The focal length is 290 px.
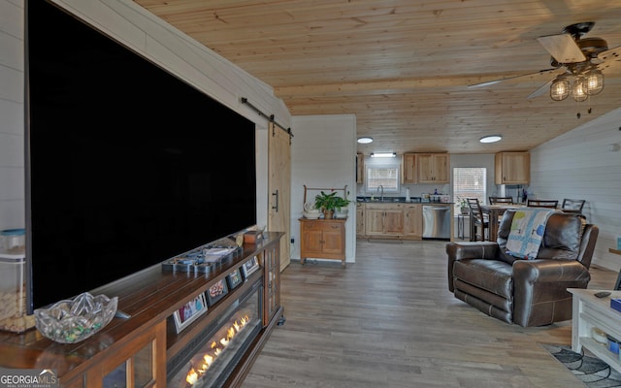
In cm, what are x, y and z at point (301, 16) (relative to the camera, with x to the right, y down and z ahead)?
(-7, -138, 227)

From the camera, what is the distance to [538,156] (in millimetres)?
6402

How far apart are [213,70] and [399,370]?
9.42 ft

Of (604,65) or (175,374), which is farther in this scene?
(604,65)

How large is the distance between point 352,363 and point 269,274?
0.94 meters

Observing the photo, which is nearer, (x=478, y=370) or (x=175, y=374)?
(x=175, y=374)

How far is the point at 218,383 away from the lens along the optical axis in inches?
67.1

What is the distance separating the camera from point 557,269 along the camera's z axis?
2.51m

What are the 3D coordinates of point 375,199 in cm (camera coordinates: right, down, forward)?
(169, 14, 755)

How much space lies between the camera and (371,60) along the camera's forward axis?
120 inches

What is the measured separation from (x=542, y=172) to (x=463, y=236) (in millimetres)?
2146

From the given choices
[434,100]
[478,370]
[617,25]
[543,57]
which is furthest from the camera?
[434,100]

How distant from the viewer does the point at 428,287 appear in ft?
12.0

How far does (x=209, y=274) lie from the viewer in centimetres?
160

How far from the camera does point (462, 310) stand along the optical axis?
296 cm

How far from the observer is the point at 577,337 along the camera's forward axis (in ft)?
7.22

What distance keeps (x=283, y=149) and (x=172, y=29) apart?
2445 mm

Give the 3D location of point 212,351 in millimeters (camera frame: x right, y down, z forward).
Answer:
(-589, 943, 1748)

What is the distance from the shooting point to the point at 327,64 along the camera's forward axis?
3172 mm

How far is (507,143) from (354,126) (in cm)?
378

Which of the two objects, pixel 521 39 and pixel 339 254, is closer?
pixel 521 39

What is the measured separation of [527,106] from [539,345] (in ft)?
11.9

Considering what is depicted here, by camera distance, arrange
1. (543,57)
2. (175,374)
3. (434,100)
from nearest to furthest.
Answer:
(175,374) < (543,57) < (434,100)
